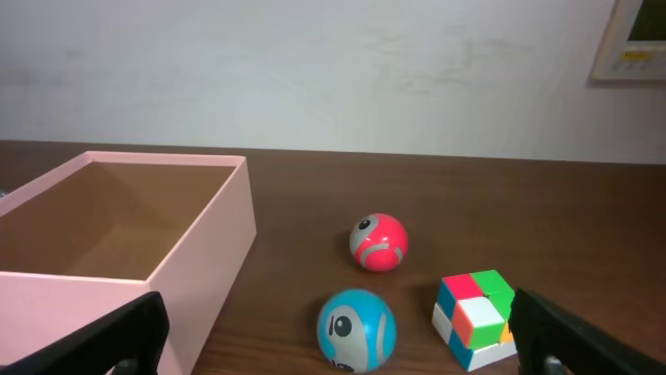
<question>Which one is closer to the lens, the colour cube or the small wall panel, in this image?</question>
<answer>colour cube</answer>
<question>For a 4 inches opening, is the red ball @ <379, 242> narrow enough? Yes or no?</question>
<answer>yes</answer>
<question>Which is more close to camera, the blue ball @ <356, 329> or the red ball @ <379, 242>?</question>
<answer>blue ball</answer>
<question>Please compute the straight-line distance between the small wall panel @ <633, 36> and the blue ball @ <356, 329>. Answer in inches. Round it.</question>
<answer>23</answer>
